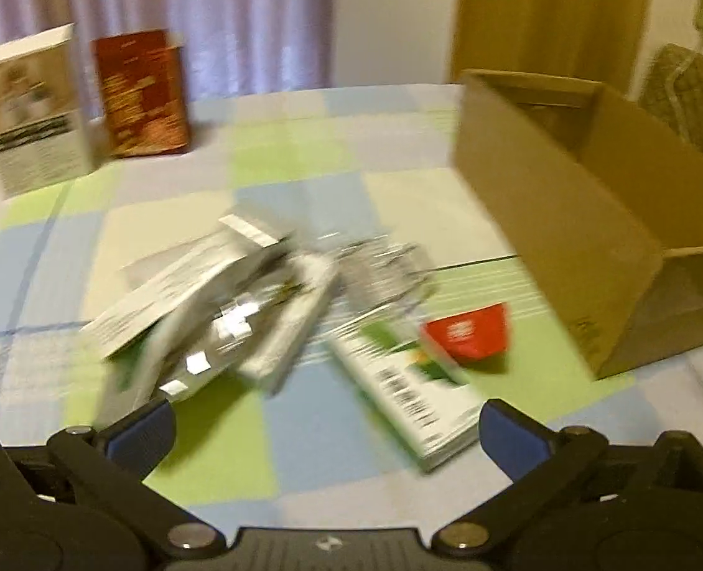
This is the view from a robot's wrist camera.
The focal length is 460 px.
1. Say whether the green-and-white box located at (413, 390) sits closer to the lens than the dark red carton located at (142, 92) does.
Yes
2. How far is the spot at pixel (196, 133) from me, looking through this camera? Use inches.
23.3
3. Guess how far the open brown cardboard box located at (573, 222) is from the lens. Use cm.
33.5
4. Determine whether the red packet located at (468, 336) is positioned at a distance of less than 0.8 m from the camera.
Yes
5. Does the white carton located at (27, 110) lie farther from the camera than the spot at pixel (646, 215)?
No
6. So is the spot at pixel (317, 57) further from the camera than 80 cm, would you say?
Yes
